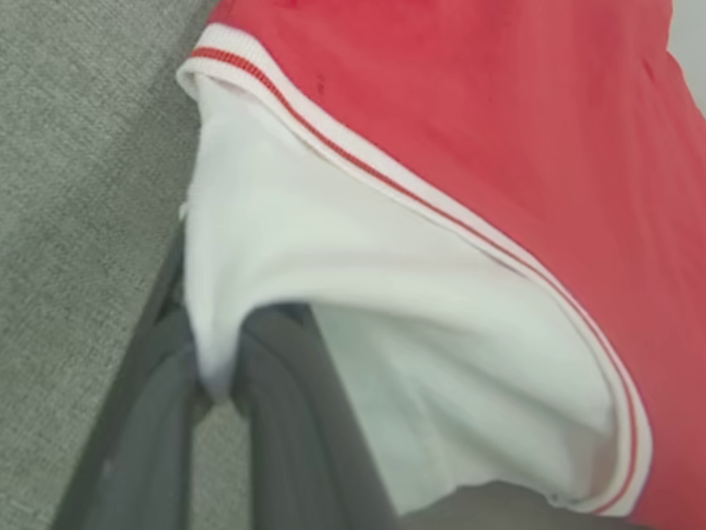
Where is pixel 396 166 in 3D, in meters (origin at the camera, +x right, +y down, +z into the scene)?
(0.012, -0.028, 0.196)

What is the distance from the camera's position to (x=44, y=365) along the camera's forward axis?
0.422 feet

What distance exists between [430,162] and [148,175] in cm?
9.6

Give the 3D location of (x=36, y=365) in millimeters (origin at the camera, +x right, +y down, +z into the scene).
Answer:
(-63, 21, 128)

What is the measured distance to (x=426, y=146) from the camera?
0.21m

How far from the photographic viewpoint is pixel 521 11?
0.26 meters

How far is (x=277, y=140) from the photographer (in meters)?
0.16

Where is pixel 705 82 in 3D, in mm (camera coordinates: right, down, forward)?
(375, -199, 782)

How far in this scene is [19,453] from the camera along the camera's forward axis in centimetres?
12.5

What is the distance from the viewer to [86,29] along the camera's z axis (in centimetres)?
13.9

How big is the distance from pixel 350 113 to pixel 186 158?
0.06 meters

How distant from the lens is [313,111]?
0.18 meters

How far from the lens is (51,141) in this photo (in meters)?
0.13

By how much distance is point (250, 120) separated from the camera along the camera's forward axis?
15.8cm

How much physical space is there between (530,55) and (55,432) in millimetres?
211
